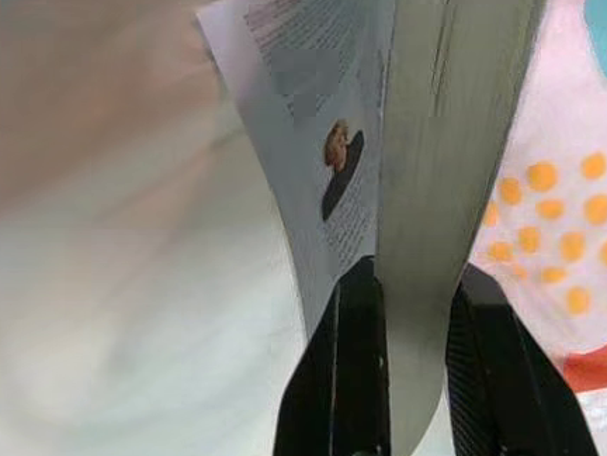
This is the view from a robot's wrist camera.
- Of the spot at (526, 194) and the spot at (389, 158), which has the smaller depth?
= spot at (389, 158)
- Does the spot at (176, 382) appear deeper in the image than the spot at (392, 301)?
= yes
- Say the depth of the spot at (151, 166). Give it in cm. Digits only.
= 23.1
